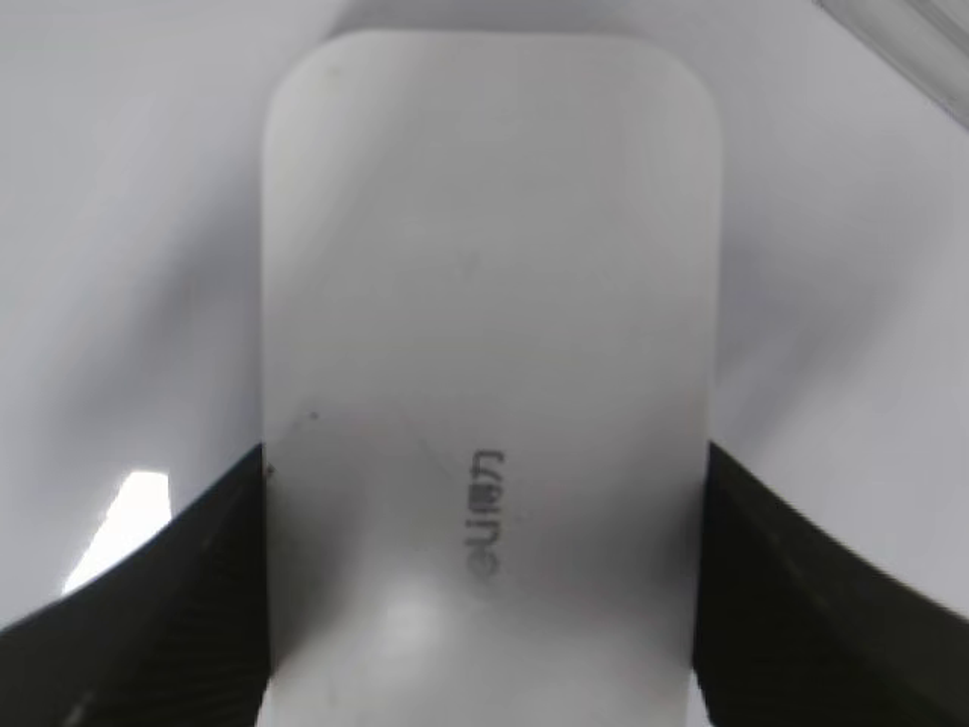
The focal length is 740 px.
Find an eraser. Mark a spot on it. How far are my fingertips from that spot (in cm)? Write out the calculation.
Where the fingertips would meet: at (480, 491), depth ≈ 12.1 cm
Eraser: at (485, 393), depth ≈ 10.1 cm
Forward = object depth - fingertip depth = 10.1 - 12.1 = -2.0 cm
Right of the fingertips ≈ 0.1 cm
Down from the fingertips ≈ -1.8 cm
Total distance = sqrt(forward^2 + right^2 + down^2) = sqrt((-2.0)^2 + 0.1^2 + (-1.8)^2) = 2.7 cm
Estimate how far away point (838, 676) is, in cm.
6.8
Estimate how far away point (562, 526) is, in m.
0.10
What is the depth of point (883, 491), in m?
0.17
